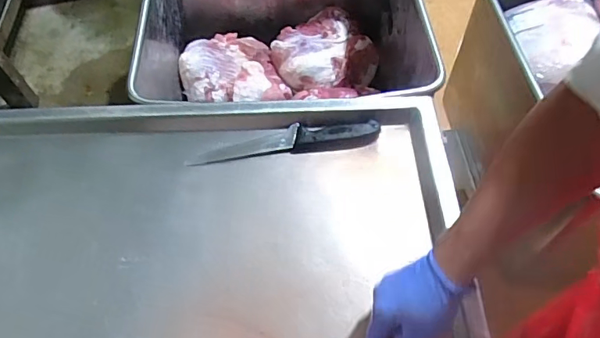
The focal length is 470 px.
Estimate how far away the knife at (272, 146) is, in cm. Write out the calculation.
Edges: (197, 156), (378, 131)
Real size parallel to the image plane ≈ 29.0 cm
Apparent size = √((378 - 197)² + (156 - 131)²) = 183 px
Depth = focal length × real size / apparent size = 470 × 29.0 / 183 = 74.5 cm
